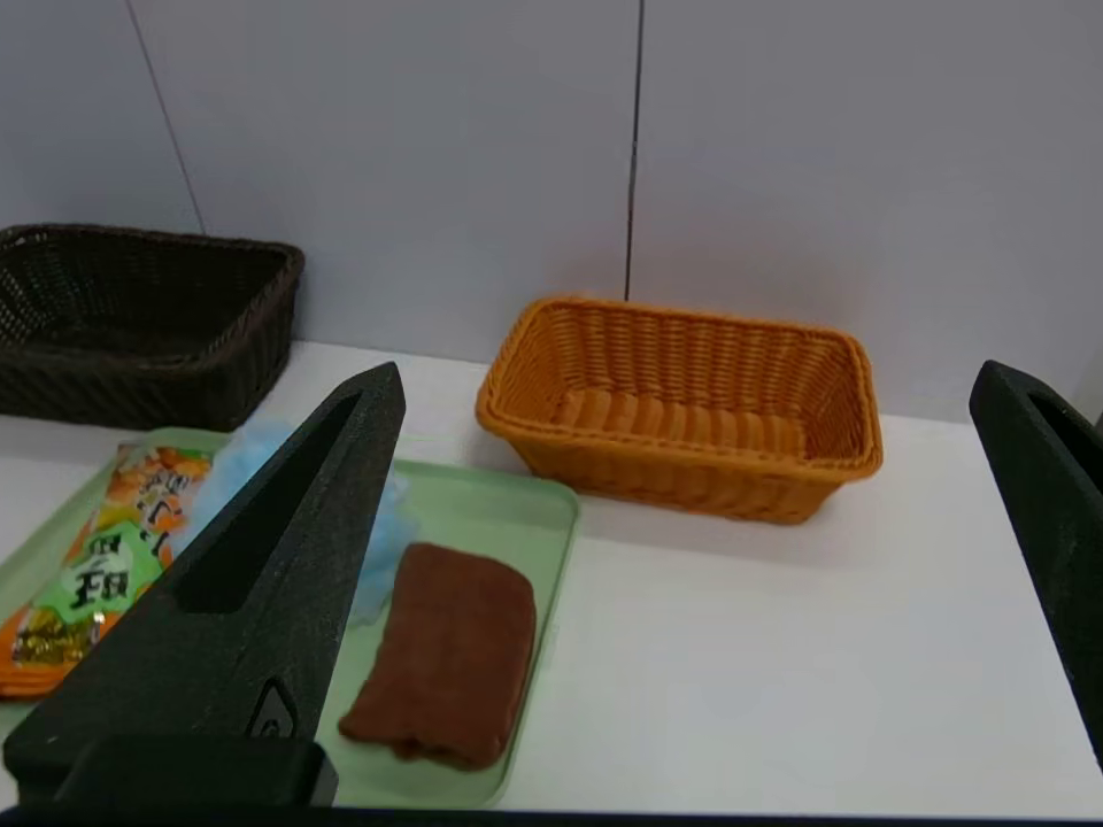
Should the camera swing left or right to carry the orange snack bag at (122,553) away from the centre of the view?

right

If you stood in front of the camera looking at it, would the dark basket at (101,325) be on your right?

yes

